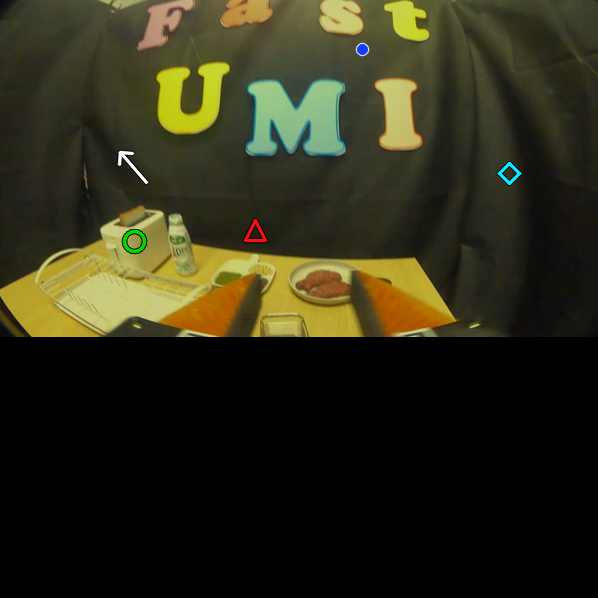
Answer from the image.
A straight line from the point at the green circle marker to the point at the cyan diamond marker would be 117.4 cm long.
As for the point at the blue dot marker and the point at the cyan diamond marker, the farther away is the point at the blue dot marker.
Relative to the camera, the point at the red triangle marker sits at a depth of 88.8 cm.
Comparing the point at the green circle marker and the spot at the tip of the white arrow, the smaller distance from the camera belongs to the point at the green circle marker.
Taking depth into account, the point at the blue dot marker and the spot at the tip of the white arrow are 110.6 cm apart.
